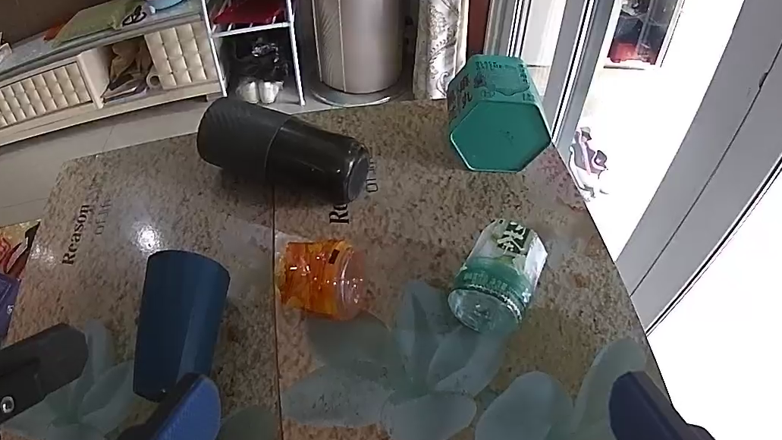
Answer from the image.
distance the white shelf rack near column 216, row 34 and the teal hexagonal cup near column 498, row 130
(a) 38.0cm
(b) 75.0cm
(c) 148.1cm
c

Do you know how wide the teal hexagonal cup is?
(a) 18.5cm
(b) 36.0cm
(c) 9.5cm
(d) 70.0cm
c

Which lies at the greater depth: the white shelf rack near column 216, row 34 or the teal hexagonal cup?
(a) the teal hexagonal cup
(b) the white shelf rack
b

